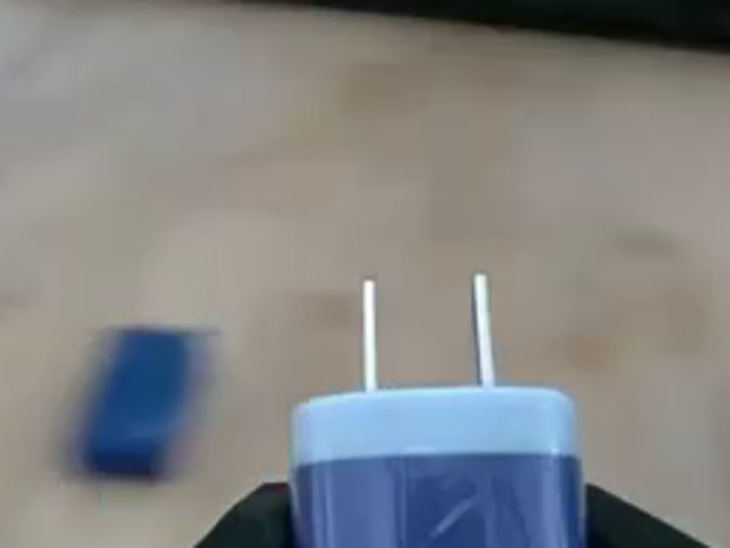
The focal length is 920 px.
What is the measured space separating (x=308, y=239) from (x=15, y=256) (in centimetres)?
12.9

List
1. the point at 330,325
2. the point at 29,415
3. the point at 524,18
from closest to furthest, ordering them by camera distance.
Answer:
the point at 29,415 < the point at 330,325 < the point at 524,18

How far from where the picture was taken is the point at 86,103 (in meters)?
0.51

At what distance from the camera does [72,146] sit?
471mm

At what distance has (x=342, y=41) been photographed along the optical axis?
0.58 metres

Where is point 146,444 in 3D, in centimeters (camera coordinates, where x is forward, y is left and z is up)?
(29.9, 7.3, -5.7)

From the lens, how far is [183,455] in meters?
0.32

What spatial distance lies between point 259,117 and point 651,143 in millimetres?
211

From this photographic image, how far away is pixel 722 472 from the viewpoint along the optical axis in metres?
0.33

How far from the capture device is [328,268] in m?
0.41

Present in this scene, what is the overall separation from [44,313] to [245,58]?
0.804 feet

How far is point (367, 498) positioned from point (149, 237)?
344 mm

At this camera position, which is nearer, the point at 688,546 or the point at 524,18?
the point at 688,546

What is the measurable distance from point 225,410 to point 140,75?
0.27 metres

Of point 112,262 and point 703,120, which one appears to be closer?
point 112,262

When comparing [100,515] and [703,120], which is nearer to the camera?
[100,515]

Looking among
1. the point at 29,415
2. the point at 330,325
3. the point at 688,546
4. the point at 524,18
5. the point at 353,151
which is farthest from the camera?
the point at 524,18

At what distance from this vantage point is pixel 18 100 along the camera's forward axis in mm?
505

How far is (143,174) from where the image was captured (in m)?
0.46

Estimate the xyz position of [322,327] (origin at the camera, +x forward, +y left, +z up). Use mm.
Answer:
(374, 18, -22)

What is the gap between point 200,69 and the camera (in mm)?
544

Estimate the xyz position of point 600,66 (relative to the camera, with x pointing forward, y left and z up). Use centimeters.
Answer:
(57.5, -14.2, 12.5)

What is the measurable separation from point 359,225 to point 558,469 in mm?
344
